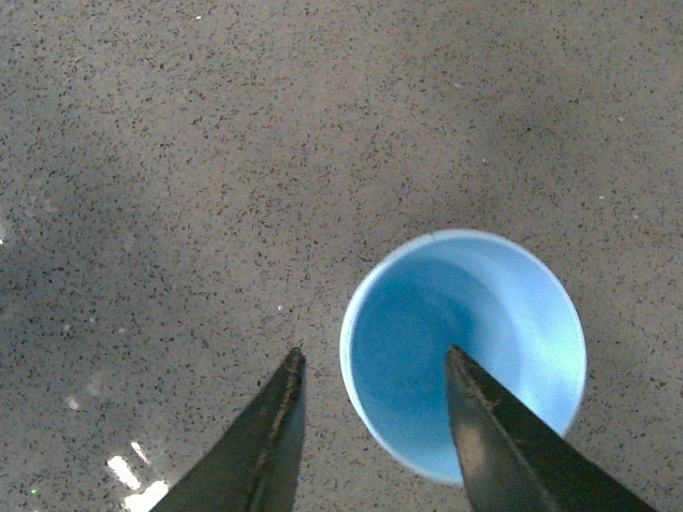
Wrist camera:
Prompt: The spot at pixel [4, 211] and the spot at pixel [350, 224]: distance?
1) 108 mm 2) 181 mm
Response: 2) 181 mm

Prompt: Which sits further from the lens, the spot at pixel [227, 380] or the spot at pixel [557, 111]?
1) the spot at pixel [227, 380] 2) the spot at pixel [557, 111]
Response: 2) the spot at pixel [557, 111]

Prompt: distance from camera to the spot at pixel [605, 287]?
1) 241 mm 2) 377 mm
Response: 1) 241 mm

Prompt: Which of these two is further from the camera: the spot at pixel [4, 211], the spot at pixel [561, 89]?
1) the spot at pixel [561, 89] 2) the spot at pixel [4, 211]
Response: 1) the spot at pixel [561, 89]

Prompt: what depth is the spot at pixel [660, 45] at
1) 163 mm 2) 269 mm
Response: 2) 269 mm

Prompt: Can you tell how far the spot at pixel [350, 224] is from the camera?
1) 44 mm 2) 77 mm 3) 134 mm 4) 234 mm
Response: 4) 234 mm

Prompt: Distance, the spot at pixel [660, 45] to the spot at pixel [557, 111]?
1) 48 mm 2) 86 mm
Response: 2) 86 mm

